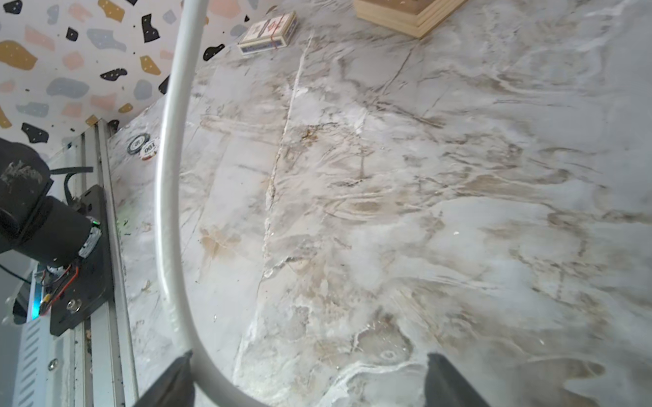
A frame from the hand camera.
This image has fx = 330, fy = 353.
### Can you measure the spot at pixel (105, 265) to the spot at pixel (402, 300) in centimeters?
31.4 cm

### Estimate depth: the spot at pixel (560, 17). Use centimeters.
31.3 cm

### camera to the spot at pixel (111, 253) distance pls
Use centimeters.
37.1 cm

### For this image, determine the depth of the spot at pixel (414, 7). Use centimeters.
35.8 cm

